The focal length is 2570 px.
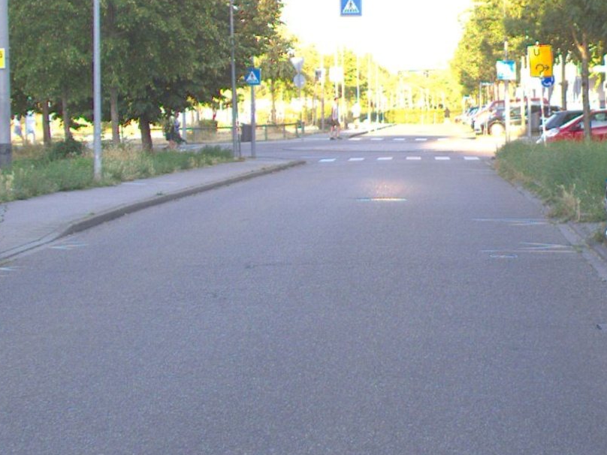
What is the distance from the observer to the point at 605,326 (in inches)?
680

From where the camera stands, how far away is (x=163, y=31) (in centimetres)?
6179

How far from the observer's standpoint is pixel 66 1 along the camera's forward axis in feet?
201

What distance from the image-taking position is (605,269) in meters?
23.0
